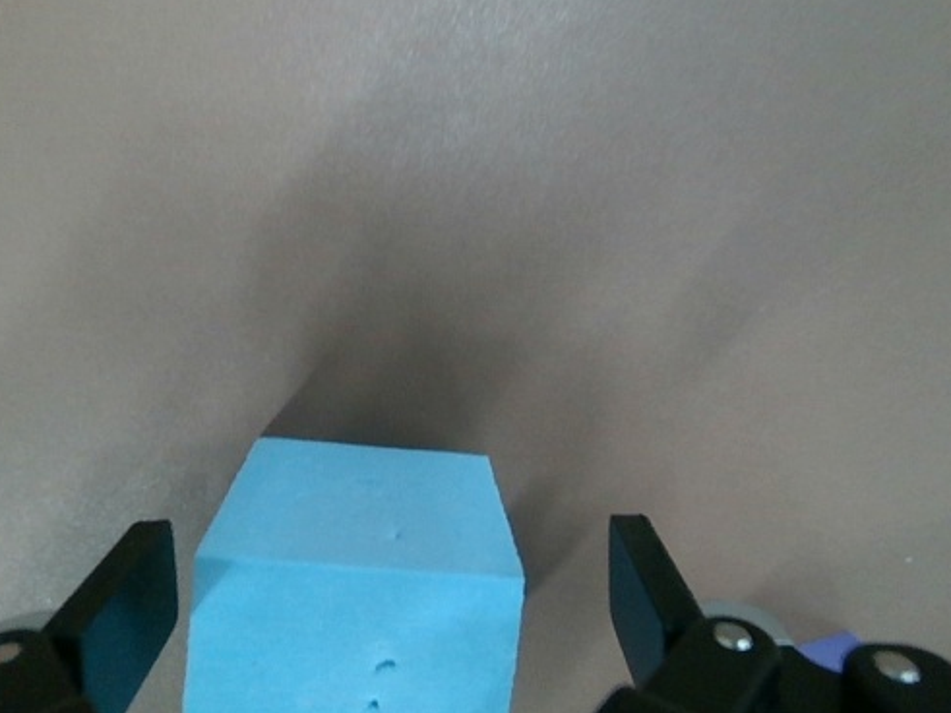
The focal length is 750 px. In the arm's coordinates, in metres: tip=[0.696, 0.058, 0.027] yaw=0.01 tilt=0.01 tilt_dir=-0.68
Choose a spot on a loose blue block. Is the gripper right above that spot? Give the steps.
Loose blue block: at (363, 568)
Where the gripper would land: (393, 531)
Offset right in the image ~ -0.003 m
Offset up in the image ~ 0.008 m (measured in the arm's xy plane; from this camera angle, the point appears below the landing spot)
Image right, in the arm's axes = (cos(yaw), sin(yaw)) = (cos(0.01), sin(0.01)) = (1.000, 0.010)
Image up, in the arm's axes = (-sin(yaw), cos(yaw)) = (-0.010, 1.000)
Move = offset right * image right + offset up * image up = -0.003 * (1.000, 0.010) + 0.008 * (-0.010, 1.000) = (-0.003, 0.008) m
Goal = tip + move = (0.696, 0.058) + (-0.003, 0.008) = (0.693, 0.066) m
Length of the move = sqrt((-0.003)**2 + 0.008**2) = 0.009 m
Lined up (within 0.02 m)? 0.009 < 0.02, so yes
